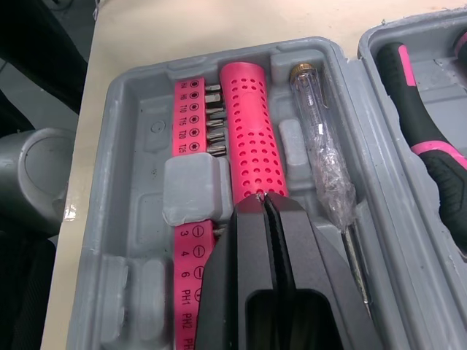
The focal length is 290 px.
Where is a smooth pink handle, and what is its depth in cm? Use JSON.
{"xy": [255, 160], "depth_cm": 11.8}
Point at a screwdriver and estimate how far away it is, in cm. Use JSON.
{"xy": [446, 165], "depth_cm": 10.6}
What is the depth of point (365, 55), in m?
0.136
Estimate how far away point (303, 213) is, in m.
0.079
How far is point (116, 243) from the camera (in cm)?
11.9
